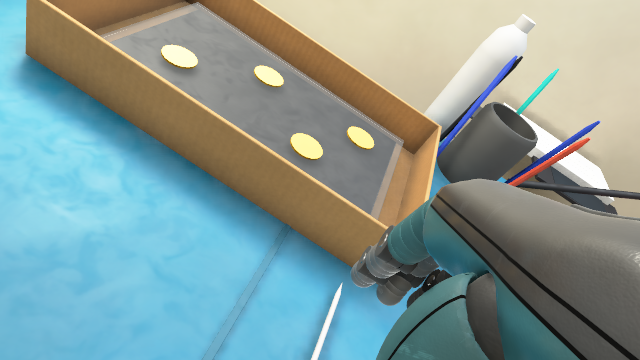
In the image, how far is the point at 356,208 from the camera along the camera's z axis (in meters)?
0.44

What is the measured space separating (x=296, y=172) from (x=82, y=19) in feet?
1.13

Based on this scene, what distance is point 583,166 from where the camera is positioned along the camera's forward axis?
1.08m

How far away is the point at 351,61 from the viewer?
1247mm

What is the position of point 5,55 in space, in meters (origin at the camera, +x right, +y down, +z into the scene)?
(-0.354, -0.140, 0.461)

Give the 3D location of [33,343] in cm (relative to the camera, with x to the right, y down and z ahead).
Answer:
(-20.8, 11.9, 29.7)

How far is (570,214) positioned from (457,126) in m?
0.67

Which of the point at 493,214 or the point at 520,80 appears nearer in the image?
the point at 493,214

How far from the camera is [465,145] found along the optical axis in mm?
721

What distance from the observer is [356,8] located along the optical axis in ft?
3.81

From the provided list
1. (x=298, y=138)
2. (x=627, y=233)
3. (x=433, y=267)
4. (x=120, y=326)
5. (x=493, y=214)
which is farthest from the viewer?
(x=298, y=138)

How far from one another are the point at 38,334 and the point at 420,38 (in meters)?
1.10

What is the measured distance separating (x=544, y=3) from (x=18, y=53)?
1.09m

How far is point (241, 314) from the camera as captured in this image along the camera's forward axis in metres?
0.39

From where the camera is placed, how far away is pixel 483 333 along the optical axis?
79 mm

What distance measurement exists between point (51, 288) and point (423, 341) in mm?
342

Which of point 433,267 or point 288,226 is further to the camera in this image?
point 288,226

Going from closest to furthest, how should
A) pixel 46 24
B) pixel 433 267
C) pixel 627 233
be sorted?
pixel 627 233 < pixel 433 267 < pixel 46 24

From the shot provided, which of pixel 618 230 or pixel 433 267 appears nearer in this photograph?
pixel 618 230

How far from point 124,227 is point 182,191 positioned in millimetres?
77

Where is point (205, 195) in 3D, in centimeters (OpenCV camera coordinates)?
(-13.0, 1.8, 46.3)

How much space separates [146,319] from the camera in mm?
345

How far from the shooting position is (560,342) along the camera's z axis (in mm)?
59
